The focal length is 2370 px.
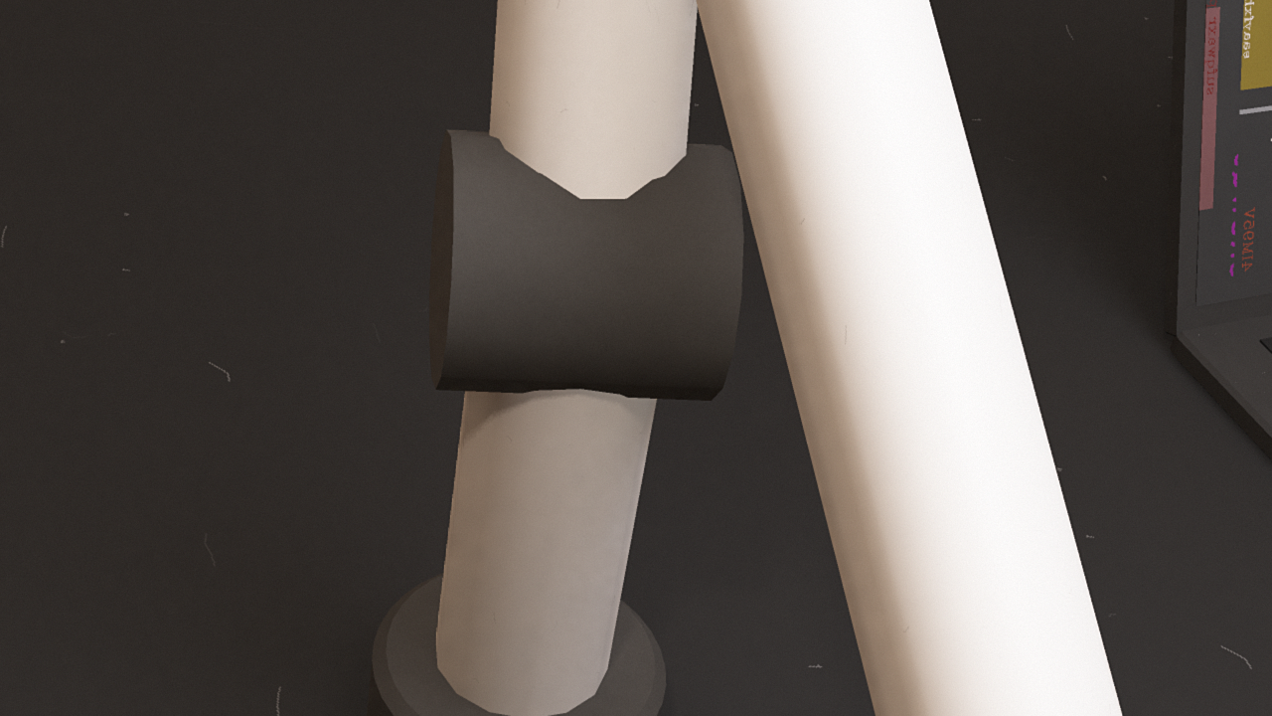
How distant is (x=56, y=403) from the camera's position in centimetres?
84.6

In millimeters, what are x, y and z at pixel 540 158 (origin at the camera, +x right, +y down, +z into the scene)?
(-25, -51, 610)

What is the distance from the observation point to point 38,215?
93.3 cm

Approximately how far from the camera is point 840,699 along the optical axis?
78.2cm

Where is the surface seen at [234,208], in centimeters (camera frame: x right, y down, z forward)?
(-16.2, -6.0, 95.5)

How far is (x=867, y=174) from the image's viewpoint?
53.0 centimetres

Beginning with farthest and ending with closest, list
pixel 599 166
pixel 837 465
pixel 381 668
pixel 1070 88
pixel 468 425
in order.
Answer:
pixel 1070 88
pixel 381 668
pixel 468 425
pixel 599 166
pixel 837 465

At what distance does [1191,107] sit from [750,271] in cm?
18.7

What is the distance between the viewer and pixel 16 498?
80.4cm

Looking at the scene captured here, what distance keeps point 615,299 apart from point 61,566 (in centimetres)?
26.7

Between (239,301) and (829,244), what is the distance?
16.69 inches

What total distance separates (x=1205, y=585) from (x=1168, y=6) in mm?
444

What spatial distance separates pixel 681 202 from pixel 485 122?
42.9 centimetres

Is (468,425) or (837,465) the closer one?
(837,465)

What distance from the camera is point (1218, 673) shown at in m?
0.817

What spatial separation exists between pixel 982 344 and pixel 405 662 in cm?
26.1

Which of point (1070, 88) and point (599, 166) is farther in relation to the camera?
point (1070, 88)

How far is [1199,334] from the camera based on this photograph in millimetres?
957

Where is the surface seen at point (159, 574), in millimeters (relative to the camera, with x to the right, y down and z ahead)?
(-158, 72, 785)

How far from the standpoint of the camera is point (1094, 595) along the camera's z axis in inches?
33.11

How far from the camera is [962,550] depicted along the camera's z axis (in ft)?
1.687

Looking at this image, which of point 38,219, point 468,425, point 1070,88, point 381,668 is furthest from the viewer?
point 1070,88

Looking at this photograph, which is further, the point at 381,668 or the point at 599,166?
the point at 381,668
